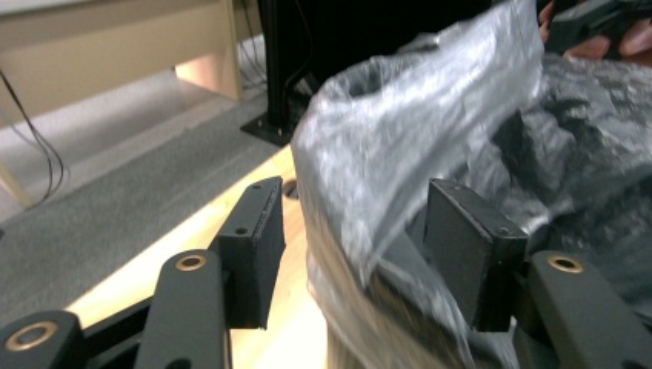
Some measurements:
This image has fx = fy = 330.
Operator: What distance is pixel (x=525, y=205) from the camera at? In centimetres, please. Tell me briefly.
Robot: 22 centimeters, roughly.
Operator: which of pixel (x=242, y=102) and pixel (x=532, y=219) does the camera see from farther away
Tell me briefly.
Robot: Pixel (x=242, y=102) is deeper.
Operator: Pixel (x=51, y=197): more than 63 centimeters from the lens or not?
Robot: yes
